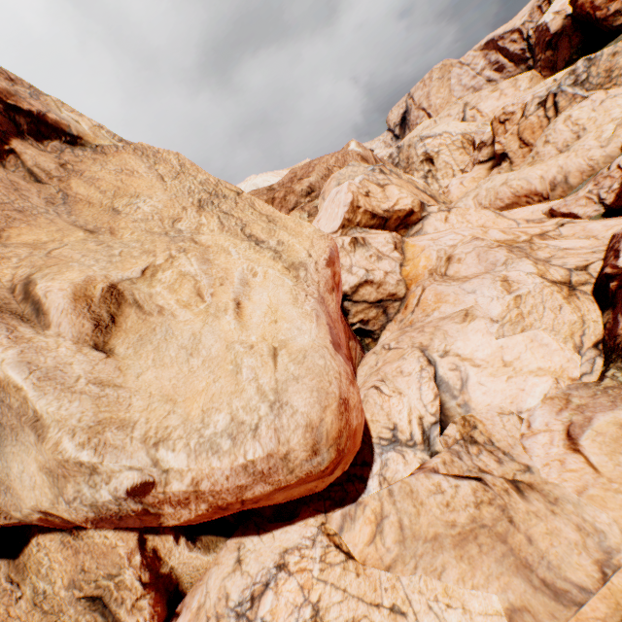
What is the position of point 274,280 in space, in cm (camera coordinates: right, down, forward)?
(-91, -76, 777)

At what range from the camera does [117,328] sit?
5.86 metres

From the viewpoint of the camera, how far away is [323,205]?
19.7m

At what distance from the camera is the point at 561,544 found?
6215 mm

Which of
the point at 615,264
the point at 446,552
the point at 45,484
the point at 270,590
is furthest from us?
the point at 615,264

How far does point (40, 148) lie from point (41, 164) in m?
1.53

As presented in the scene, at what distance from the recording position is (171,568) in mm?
7441

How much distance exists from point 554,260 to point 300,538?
466 inches

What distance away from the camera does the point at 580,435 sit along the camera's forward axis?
732 centimetres

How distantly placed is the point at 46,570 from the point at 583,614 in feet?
35.2

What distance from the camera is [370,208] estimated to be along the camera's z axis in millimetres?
15891

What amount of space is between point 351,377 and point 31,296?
584cm

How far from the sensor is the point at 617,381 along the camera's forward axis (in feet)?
25.7

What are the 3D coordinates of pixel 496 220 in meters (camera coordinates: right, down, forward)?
(9.15, -4.49, 15.37)

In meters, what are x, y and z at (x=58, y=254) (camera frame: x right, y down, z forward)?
(-5.50, -1.24, 6.78)

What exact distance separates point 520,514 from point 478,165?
40.9 m

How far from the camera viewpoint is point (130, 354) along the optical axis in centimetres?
547

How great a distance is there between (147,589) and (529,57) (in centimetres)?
10630

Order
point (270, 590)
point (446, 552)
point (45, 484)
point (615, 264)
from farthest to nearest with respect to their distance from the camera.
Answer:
1. point (615, 264)
2. point (446, 552)
3. point (270, 590)
4. point (45, 484)

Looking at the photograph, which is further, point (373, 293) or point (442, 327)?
point (373, 293)

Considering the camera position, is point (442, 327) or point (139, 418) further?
point (442, 327)

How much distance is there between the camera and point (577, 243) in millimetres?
11109

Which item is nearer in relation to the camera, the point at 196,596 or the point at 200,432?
the point at 200,432
